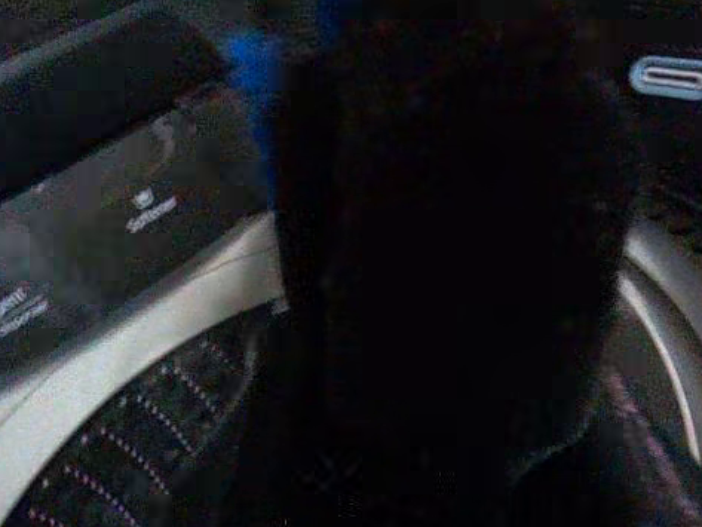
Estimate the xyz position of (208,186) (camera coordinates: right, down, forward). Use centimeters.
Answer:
(-8.7, -4.7, 37.2)

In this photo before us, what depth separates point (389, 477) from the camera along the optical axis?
0.211 ft

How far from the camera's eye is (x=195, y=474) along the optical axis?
0.216 feet

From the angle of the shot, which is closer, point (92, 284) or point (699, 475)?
point (699, 475)

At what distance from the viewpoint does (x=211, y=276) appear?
0.420 metres

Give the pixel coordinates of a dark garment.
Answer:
[451,266]

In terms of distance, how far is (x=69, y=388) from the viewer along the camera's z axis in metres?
0.398

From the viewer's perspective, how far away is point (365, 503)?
0.067m

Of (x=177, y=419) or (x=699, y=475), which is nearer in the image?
(x=699, y=475)

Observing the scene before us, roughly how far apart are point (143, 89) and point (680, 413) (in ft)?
1.062

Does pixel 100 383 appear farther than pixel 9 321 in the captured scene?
Yes

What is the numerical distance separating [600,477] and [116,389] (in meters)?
0.414

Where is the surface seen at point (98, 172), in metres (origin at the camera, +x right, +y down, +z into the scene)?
(-0.140, -0.050, 0.337)

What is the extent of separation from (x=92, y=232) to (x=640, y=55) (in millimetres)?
299

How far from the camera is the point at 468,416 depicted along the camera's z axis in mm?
58

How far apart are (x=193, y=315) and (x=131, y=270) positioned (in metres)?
0.075

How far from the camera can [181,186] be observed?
0.364 meters

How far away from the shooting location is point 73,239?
0.342 meters
